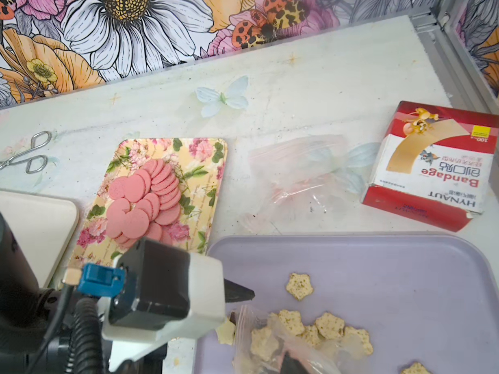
### Would someone who claims the red bandage box seen at 437,148 lies right of the image centre be mistaken?
no

### Were the red bandage box seen at 437,148 exchanged with an item placed at the very middle of the picture, in which direction, right or left, would the red bandage box seen at 437,148 be carried?
left

